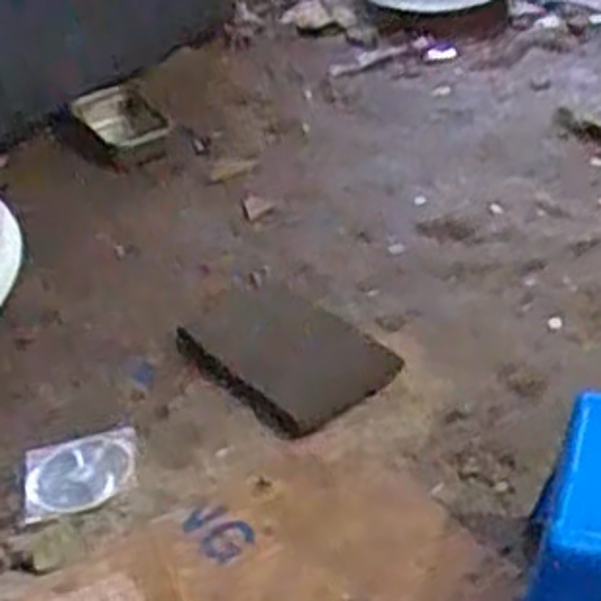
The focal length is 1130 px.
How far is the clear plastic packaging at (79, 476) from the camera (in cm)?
129.9
